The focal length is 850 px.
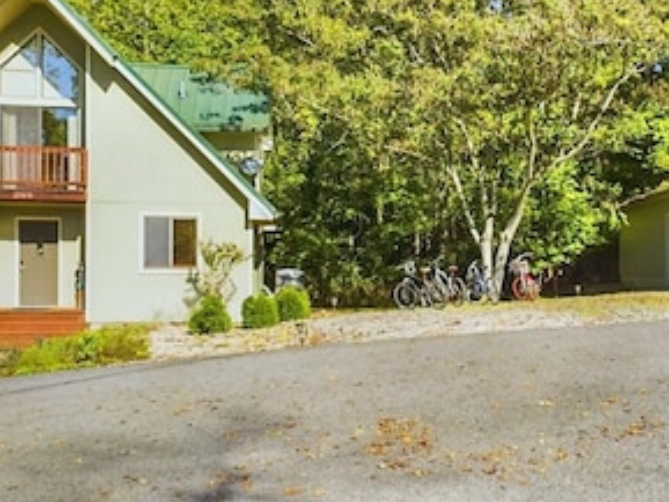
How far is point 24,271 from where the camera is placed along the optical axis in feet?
59.3

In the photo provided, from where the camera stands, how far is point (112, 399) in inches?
345

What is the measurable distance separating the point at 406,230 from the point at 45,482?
624 inches

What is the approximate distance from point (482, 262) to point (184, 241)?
632 cm

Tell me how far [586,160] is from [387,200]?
20.3 ft

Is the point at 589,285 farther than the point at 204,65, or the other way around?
the point at 589,285

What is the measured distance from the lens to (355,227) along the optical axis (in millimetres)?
22263

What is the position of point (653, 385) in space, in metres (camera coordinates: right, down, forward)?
(2.90, 1.22, 7.55)

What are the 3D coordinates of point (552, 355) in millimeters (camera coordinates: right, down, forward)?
(2512, 1197, 9674)

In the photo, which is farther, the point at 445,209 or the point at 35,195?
the point at 445,209

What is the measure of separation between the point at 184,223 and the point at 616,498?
13556mm

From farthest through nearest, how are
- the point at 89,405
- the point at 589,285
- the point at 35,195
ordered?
the point at 589,285 → the point at 35,195 → the point at 89,405

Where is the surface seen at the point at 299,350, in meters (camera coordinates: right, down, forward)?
(-0.45, 1.35, 11.65)

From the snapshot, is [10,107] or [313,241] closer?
[10,107]

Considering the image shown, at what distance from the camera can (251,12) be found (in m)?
20.0

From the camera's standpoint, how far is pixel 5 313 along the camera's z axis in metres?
17.2

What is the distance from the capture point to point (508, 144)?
18.2 m

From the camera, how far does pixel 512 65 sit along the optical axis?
1567 cm

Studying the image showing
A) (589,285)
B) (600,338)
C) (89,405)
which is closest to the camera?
(89,405)

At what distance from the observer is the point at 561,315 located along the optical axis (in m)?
13.4

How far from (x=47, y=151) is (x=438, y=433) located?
12.8 meters

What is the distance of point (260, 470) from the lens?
585 centimetres

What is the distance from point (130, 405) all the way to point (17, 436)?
1.19 m
